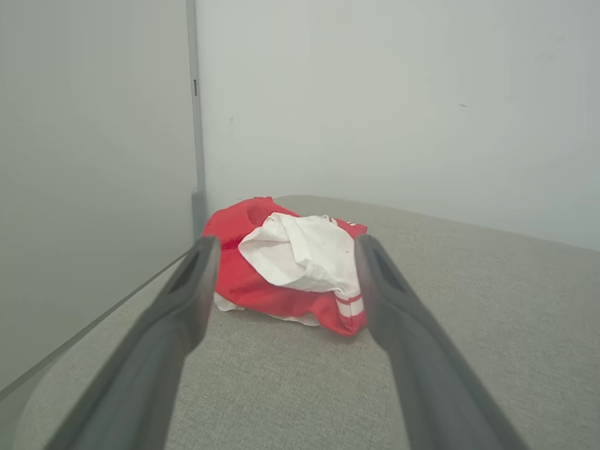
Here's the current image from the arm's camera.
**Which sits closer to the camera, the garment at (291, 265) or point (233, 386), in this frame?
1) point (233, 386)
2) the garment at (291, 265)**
1

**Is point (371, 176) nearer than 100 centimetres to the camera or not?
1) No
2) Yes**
2

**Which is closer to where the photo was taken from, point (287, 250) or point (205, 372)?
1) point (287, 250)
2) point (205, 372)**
2

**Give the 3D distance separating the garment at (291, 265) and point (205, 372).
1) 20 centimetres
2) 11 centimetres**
2

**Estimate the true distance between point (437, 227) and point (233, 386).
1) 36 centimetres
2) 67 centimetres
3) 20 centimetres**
1

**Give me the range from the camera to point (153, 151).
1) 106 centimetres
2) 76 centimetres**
2

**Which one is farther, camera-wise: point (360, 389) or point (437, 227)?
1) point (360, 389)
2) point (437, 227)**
2

